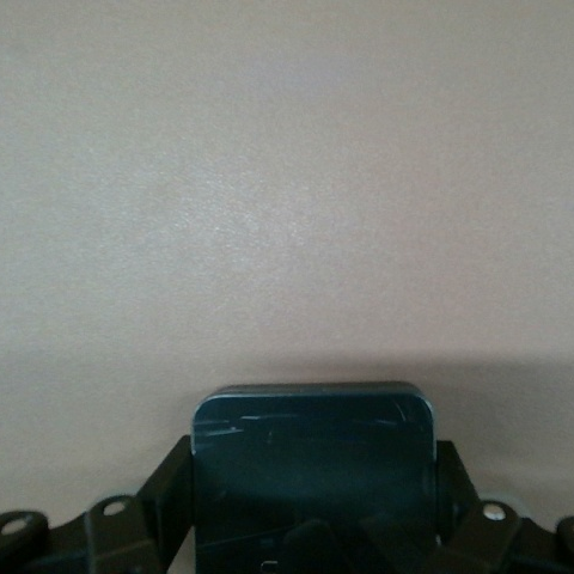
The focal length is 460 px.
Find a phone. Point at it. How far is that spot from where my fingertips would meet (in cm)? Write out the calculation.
Where the fingertips would meet: at (321, 457), depth ≈ 16.4 cm
Phone: at (321, 469), depth ≈ 13.9 cm
Ahead = object depth − fingertip depth = 13.9 − 16.4 = -2.5 cm
Right of the fingertips ≈ 0.1 cm
Down from the fingertips ≈ -0.5 cm
Total distance = √(ahead² + right² + down²) = √((-2.5)² + 0.1² + (-0.5)²) = 2.6 cm
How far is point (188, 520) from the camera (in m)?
0.14
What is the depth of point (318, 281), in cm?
15.6
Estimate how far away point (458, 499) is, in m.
0.12
